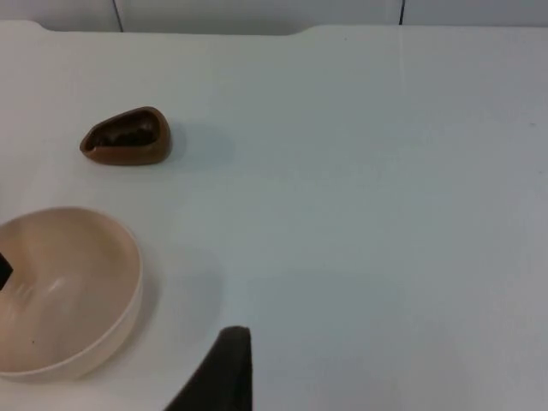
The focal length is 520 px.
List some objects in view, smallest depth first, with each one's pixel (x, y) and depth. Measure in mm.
1. beige bowl: [71, 297], 455 mm
2. brown ceramic dish: [140, 136], 568 mm

